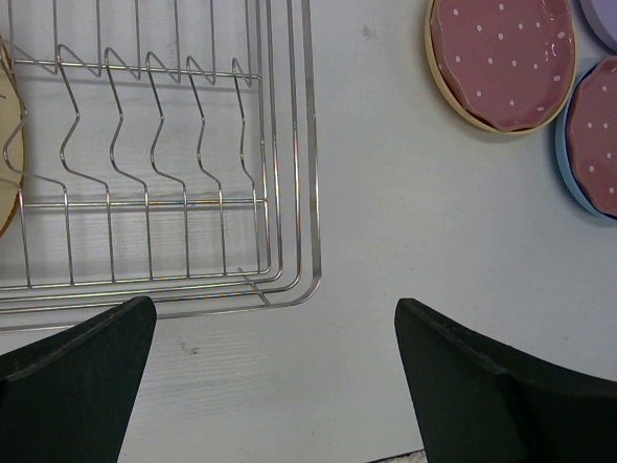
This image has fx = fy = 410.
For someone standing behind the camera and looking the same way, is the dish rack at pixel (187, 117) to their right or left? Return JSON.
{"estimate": "left"}
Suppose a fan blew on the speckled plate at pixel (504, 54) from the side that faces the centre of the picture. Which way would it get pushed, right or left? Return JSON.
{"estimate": "right"}
